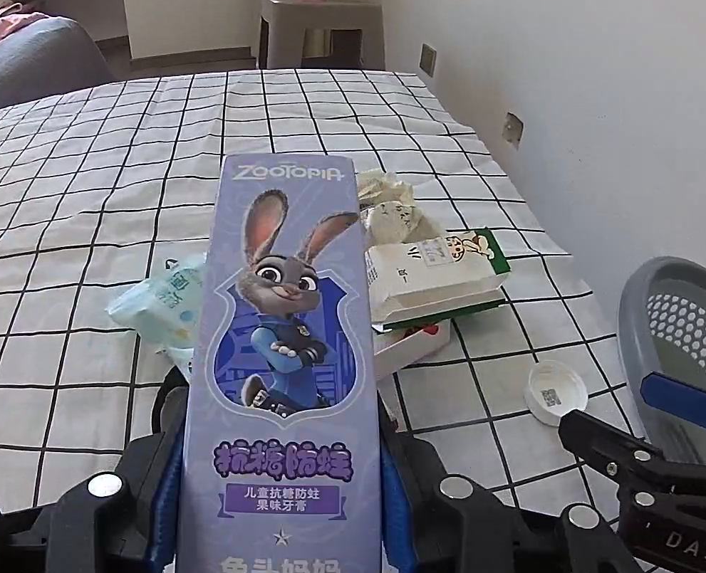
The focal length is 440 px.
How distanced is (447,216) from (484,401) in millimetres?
163

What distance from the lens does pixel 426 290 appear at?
0.241 metres

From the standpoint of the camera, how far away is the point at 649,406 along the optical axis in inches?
8.55

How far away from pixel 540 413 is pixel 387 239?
134 millimetres

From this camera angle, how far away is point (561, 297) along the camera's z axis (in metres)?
0.293

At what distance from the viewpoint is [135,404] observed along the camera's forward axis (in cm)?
19.7

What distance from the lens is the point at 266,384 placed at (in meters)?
0.096

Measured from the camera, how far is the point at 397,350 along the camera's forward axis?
222 millimetres

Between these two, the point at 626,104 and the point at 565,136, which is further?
the point at 565,136

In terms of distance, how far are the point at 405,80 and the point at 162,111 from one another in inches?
12.85

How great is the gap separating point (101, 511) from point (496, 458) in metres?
0.193

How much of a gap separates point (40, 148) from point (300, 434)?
1.513 ft

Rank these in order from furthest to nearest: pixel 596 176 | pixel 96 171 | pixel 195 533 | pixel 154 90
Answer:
pixel 596 176 → pixel 154 90 → pixel 96 171 → pixel 195 533

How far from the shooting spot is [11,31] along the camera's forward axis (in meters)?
0.685

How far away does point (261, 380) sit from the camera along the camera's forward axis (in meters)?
0.096

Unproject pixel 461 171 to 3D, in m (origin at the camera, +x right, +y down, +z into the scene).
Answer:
(0.104, -0.107, 0.396)

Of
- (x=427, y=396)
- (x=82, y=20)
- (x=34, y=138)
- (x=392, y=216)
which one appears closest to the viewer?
(x=427, y=396)

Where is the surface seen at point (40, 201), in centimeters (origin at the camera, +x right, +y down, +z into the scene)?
(-26.5, -7.8, 30.3)

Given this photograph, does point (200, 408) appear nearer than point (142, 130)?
Yes

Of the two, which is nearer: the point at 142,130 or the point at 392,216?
the point at 392,216

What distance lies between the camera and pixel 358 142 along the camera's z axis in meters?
0.408

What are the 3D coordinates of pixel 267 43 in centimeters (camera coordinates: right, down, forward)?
(-20.2, -64.6, 102.0)

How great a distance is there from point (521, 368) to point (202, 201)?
9.94 inches
